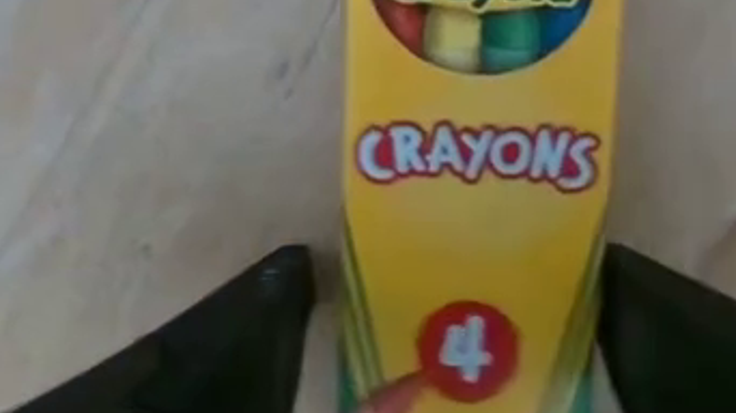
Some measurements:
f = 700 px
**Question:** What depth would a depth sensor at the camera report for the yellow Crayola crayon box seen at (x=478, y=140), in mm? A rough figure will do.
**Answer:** 87 millimetres.

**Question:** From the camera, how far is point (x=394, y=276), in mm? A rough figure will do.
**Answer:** 91 millimetres.

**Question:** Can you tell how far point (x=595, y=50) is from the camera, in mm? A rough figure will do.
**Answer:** 84 millimetres.

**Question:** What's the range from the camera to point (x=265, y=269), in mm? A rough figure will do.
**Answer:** 95 millimetres.

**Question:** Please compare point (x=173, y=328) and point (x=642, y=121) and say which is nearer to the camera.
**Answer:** Point (x=173, y=328).

